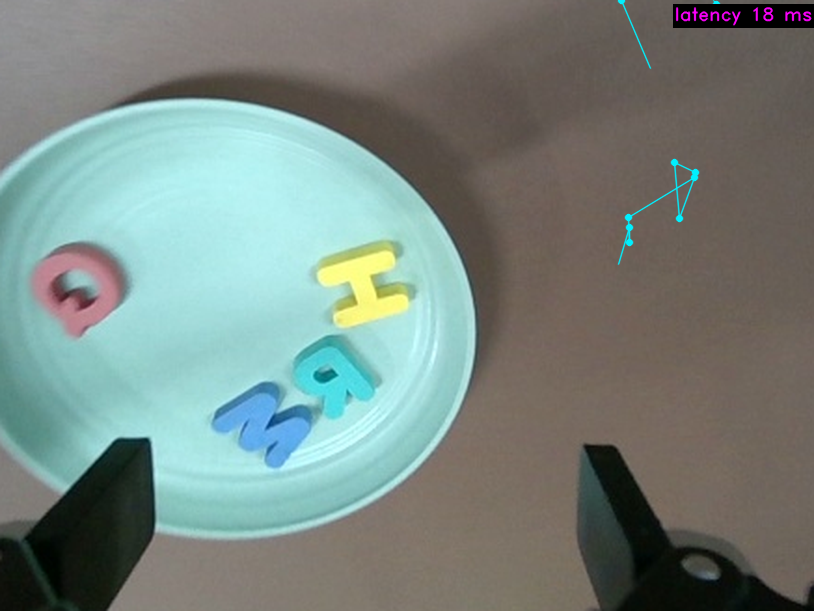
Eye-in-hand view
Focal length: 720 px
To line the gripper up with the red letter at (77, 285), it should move 12.4 centimeters left and 2.0 centimeters up.
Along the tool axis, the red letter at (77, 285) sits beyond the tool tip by 12.4 centimeters.
